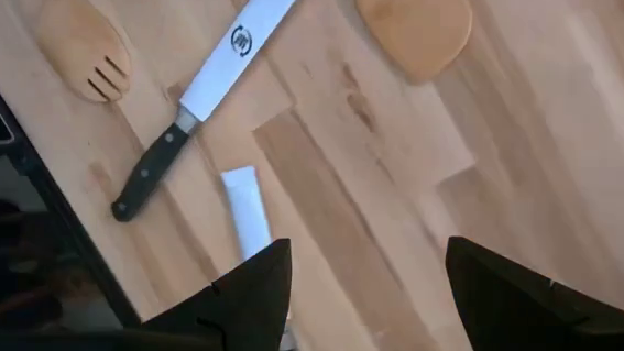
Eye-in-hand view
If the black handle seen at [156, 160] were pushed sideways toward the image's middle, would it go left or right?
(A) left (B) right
B
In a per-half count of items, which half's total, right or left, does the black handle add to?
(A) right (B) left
B
